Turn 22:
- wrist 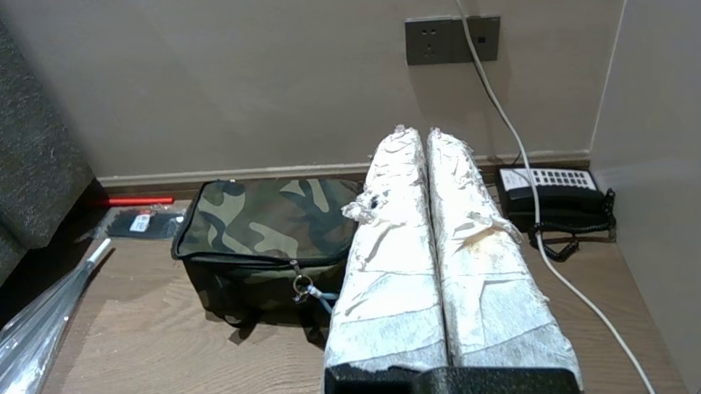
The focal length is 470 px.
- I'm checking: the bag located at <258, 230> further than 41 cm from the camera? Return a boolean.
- True
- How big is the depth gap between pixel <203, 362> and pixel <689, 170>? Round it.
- 21 cm.
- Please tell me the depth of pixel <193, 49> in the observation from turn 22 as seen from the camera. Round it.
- 90 cm.
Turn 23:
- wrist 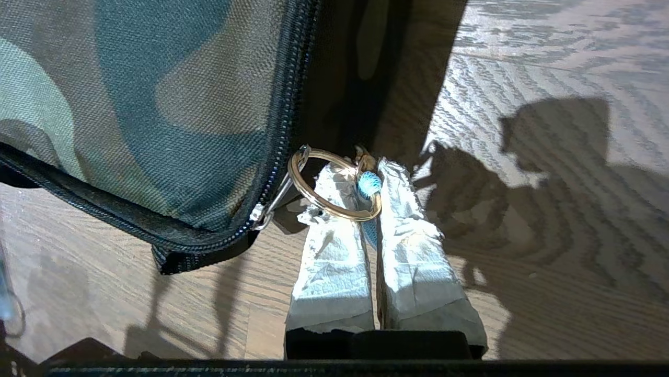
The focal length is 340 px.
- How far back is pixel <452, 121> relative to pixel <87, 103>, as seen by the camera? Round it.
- 10 cm.
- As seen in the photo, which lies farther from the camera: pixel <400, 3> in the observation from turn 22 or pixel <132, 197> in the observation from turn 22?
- Pixel <132, 197> in the observation from turn 22.
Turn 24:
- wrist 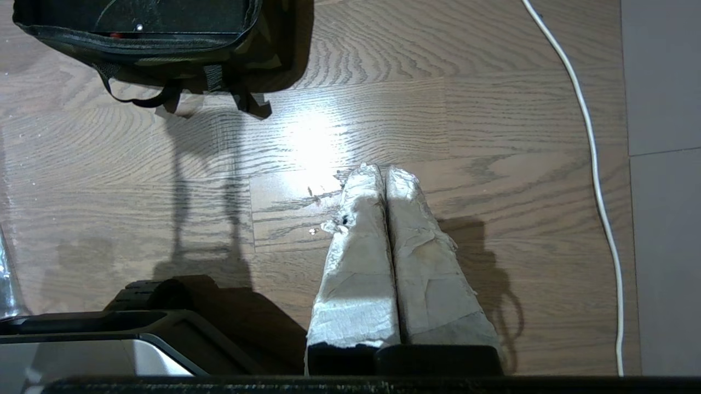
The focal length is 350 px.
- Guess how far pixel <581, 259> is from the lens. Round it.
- 54 cm.
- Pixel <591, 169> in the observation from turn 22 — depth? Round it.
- 100 cm.
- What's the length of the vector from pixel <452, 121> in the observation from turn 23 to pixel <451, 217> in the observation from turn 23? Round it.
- 7 cm.
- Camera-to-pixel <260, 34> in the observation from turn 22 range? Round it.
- 87 cm.
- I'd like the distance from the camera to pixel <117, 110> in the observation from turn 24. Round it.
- 59 cm.
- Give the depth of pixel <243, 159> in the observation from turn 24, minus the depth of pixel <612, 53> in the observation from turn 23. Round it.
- 37 cm.
